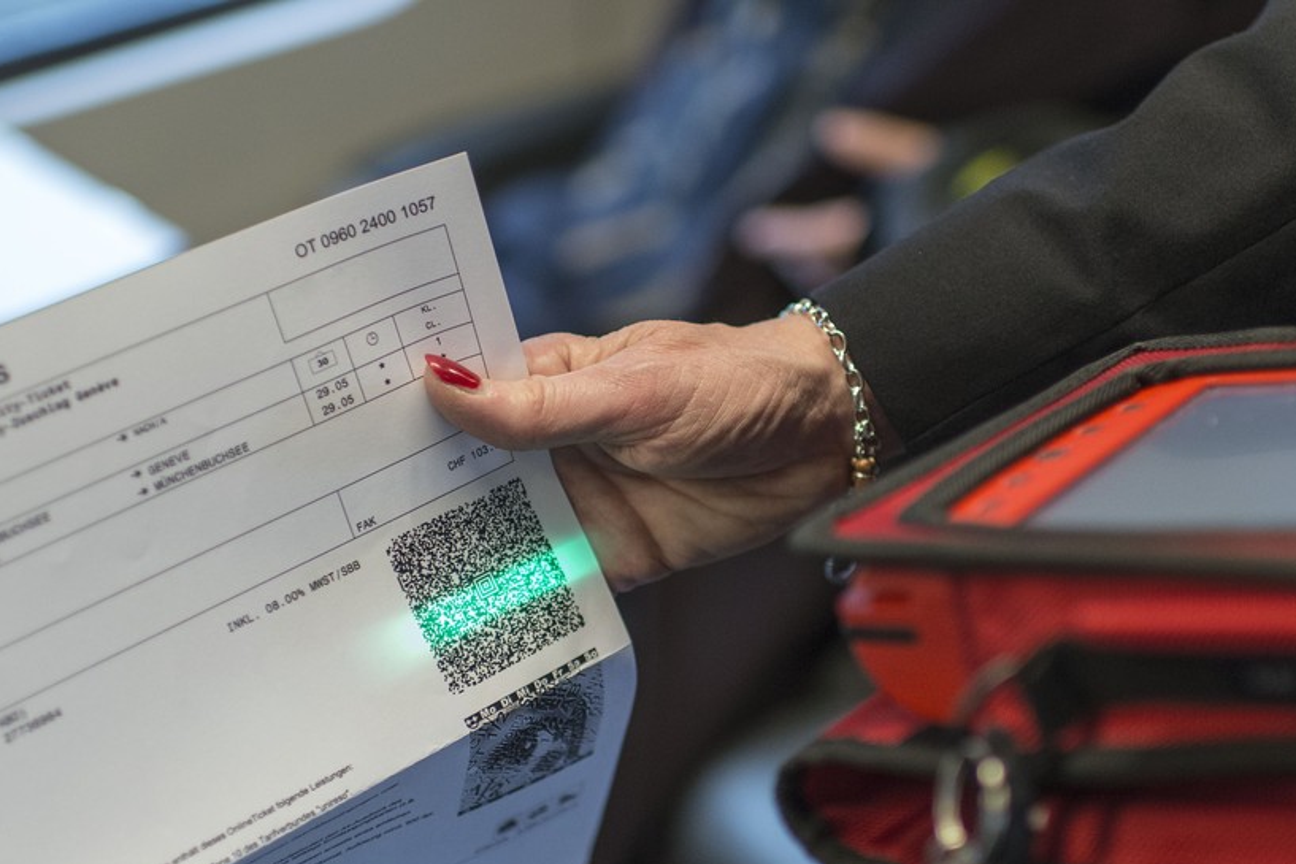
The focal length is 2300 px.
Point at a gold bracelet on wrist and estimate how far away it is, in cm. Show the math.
Pixel: (857, 390)
Edge pixels: (806, 298), (874, 481)
Size in pixels = sqrt((874 - 806)^2 + (481 - 298)^2) = 195 px
Real size: about 5.5 cm
Depth = focal length * real size / size in pixels = 2300 * 5.5 / 195 = 64.9 cm
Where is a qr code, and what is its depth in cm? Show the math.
Pixel: (484, 585)
Edge pixels: (470, 501), (498, 669)
Size in pixels = sqrt((498 - 470)^2 + (669 - 501)^2) = 170 px
Real size: about 4.3 cm
Depth = focal length * real size / size in pixels = 2300 * 4.3 / 170 = 58.2 cm
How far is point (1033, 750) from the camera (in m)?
0.468
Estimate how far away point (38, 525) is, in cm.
50.9
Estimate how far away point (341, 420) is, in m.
0.547
